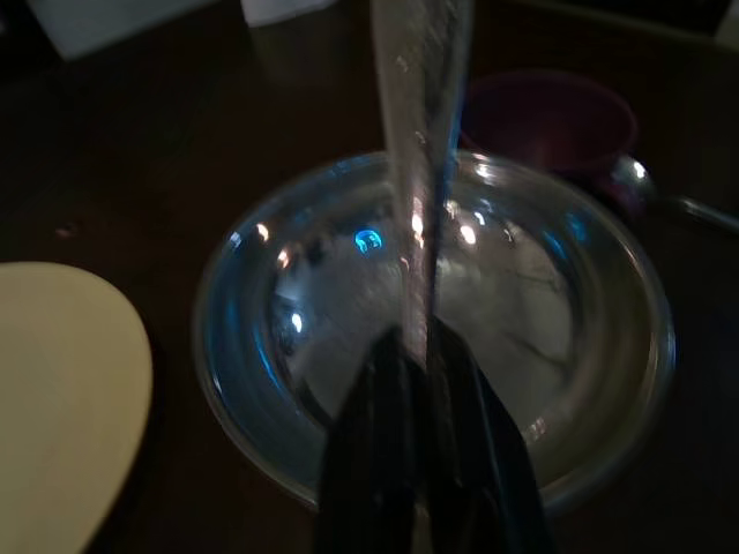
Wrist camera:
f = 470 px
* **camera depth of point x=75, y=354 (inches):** 9.0
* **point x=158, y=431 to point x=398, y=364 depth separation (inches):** 4.8
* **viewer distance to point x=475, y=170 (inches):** 8.0
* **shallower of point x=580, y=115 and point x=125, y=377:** point x=125, y=377
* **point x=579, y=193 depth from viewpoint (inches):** 7.6
